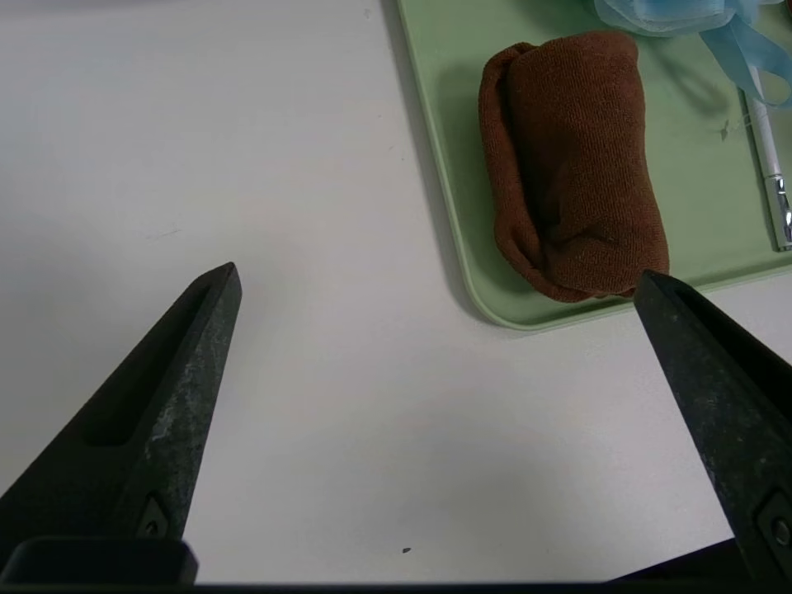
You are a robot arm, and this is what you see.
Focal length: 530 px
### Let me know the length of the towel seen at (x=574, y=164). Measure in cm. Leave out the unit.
12.4

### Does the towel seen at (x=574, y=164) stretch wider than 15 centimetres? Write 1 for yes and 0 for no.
0

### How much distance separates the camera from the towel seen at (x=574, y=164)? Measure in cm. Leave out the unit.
24.4

